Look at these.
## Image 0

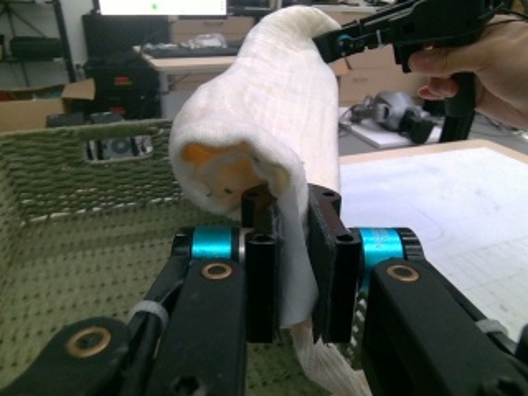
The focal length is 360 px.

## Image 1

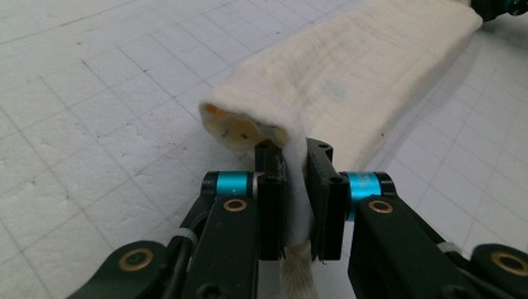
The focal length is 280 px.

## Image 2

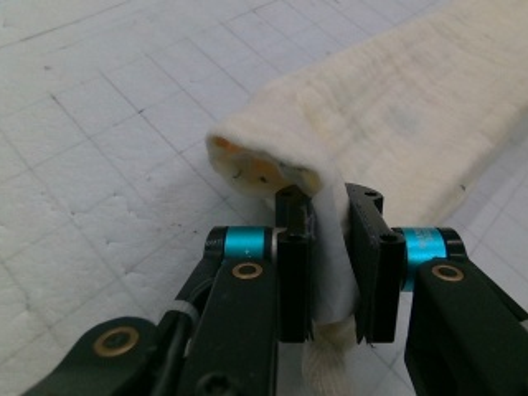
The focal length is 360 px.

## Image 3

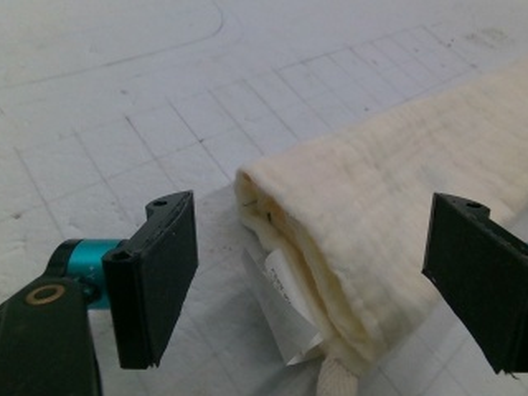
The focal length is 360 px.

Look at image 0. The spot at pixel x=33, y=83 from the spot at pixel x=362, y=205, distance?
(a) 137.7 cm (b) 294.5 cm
b
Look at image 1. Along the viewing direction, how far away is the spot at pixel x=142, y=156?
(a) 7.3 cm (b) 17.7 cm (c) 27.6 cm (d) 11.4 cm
d
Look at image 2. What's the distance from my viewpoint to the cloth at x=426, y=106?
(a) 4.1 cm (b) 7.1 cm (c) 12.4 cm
c
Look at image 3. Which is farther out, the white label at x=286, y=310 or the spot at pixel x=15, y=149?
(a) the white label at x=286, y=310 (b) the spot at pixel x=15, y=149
b
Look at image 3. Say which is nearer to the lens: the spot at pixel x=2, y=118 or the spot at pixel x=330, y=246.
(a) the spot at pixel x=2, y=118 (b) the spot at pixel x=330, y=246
b
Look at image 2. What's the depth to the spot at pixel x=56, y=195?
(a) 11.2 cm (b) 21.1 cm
a
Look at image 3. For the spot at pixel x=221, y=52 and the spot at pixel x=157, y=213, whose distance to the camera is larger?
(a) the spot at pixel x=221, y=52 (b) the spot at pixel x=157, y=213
a
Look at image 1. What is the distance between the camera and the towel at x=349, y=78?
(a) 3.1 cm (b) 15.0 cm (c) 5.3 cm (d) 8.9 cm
b
